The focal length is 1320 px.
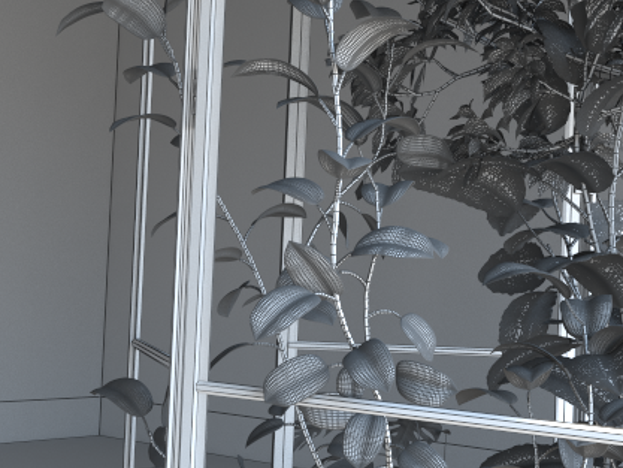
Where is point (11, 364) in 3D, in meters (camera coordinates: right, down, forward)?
(-2.29, 0.99, 9.95)

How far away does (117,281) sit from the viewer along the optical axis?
1068 centimetres

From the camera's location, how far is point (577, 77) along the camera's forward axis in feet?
9.89

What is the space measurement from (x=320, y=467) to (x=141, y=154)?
944mm

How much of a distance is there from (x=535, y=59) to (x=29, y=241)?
7.50m

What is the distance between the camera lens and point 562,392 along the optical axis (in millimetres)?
2685

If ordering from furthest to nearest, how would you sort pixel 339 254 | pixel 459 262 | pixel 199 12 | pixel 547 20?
pixel 339 254 > pixel 459 262 > pixel 547 20 > pixel 199 12

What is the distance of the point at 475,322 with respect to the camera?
8715mm

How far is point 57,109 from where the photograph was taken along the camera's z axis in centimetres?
1029

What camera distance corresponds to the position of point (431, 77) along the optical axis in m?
9.01

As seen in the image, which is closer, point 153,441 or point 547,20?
point 153,441

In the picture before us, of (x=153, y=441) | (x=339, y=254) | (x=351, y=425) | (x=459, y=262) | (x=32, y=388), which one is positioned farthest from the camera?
(x=32, y=388)

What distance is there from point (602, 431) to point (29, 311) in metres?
8.58

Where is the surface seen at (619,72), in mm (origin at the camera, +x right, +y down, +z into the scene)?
(667, -352, 2954)

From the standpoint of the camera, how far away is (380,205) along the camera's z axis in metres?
2.23

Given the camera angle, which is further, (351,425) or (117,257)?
(117,257)

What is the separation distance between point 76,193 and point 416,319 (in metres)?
8.49

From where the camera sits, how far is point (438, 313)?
29.1 ft

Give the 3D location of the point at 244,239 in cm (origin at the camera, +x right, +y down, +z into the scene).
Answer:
(-14, 1, 268)

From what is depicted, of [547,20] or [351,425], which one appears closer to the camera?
[351,425]

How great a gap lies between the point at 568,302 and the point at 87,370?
8495 millimetres

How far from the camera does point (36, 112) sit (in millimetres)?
10119

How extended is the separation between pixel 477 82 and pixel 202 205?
21.7 ft
